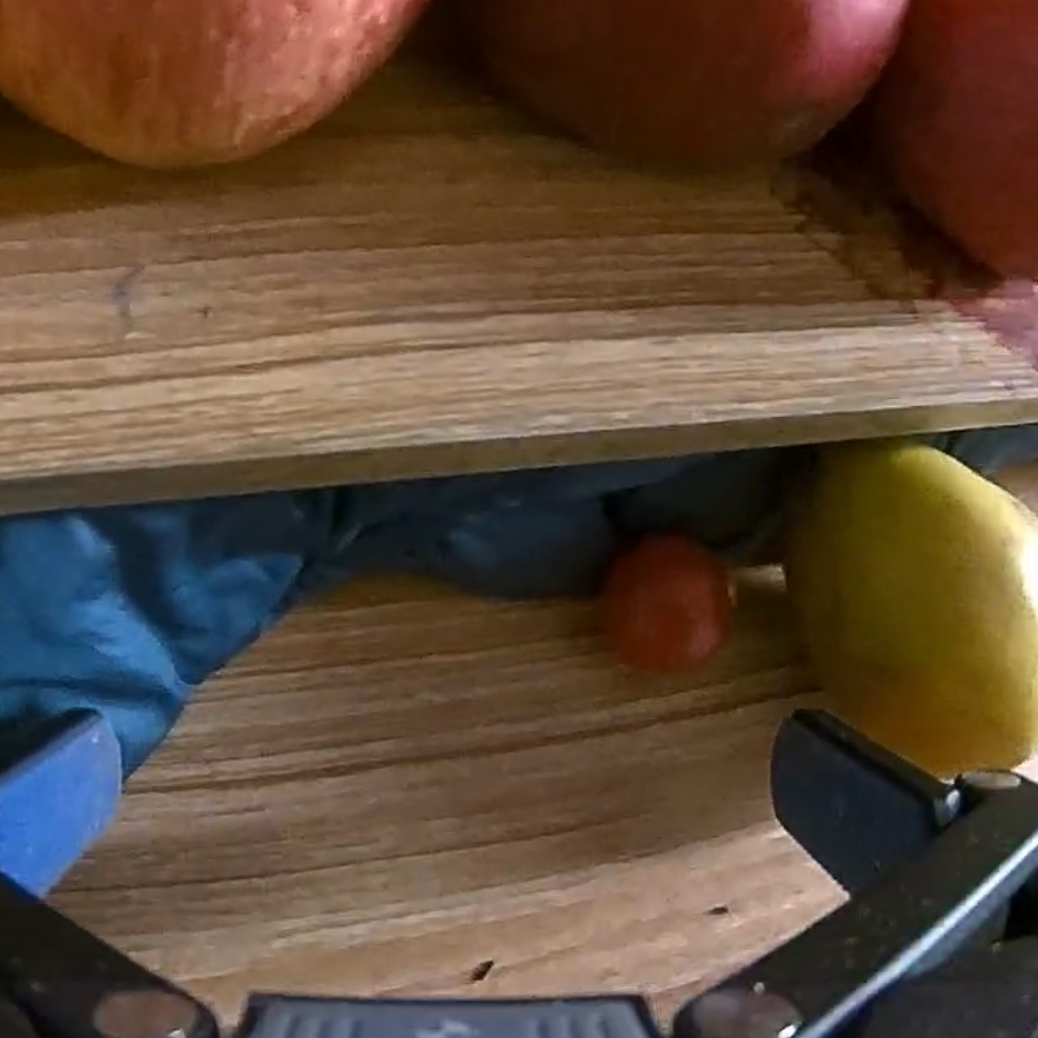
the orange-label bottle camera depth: No orange-label bottle in view.
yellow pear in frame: Yes.
